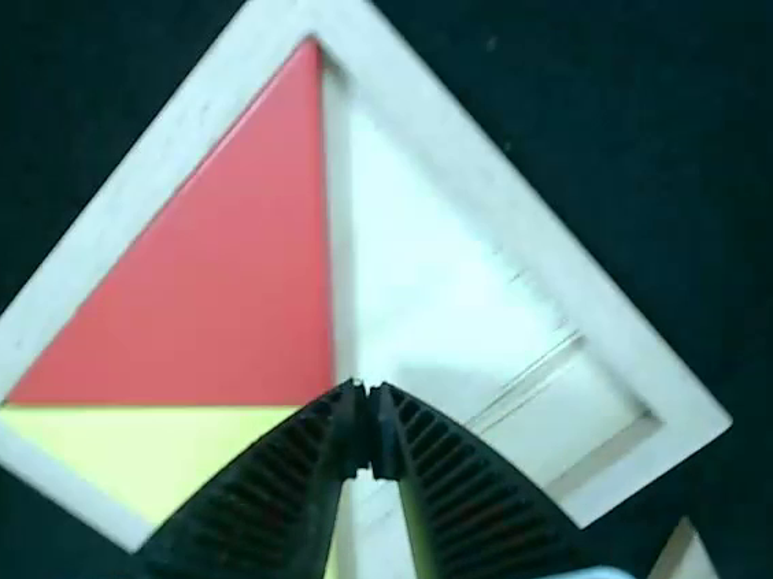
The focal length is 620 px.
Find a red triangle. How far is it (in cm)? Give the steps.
Position in the image: (210, 314)
Edge pixels: (156, 217), (332, 366)
Span in pixels = sqrt((332 - 156)^2 + (366 - 217)^2) = 231 px
True span: about 4.5 cm
Depth = focal length * true span / span in pixels = 620 * 4.5 / 231 = 12.1 cm
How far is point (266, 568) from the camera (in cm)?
8.5
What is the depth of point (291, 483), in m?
0.100
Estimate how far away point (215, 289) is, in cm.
12.4
